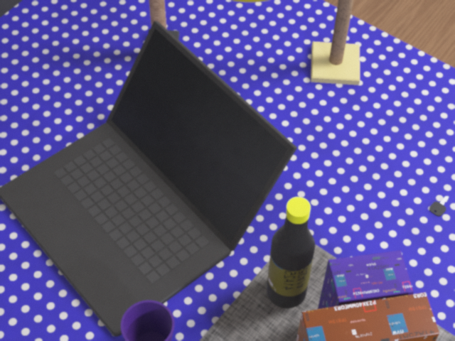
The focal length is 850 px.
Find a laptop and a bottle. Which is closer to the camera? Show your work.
Laptop: at (152, 184), depth ~ 136.5 cm
Bottle: at (291, 257), depth ~ 113.6 cm
Comparison: 113.6 < 136.5
Closer: bottle
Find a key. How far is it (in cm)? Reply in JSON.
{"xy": [439, 207], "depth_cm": 135.7}
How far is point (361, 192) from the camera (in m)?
1.375
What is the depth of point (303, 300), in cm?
126.1
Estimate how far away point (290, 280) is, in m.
1.181
